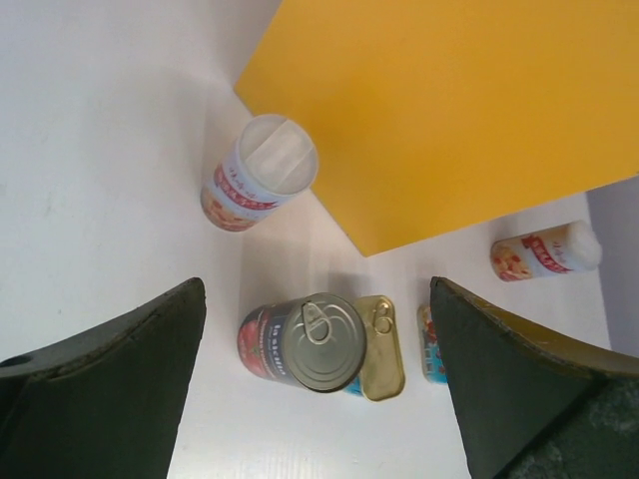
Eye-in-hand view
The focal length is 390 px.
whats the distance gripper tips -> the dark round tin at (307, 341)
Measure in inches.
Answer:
Approx. 6.0 inches
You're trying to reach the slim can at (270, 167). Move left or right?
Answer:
Left
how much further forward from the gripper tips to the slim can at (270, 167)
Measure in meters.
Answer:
Approx. 0.143 meters
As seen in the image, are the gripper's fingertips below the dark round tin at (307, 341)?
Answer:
No
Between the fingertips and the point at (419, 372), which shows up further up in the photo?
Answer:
The fingertips
